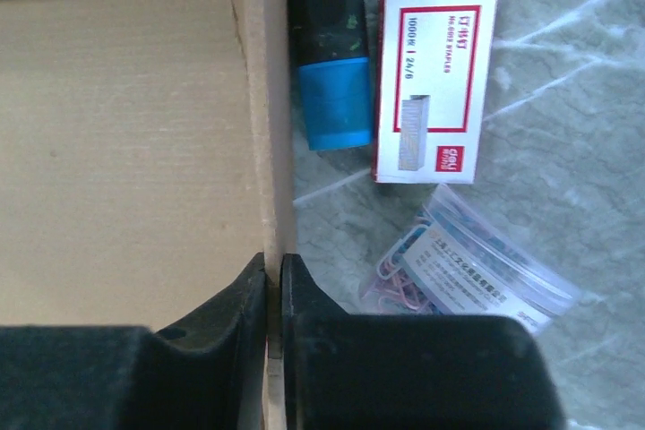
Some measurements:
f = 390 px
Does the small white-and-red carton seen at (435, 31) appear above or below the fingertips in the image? Above
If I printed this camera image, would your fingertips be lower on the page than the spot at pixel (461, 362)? No
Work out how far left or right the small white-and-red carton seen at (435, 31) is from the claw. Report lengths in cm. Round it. 6 cm to the right
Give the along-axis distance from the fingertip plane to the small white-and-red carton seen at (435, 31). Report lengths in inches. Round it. About 2 in
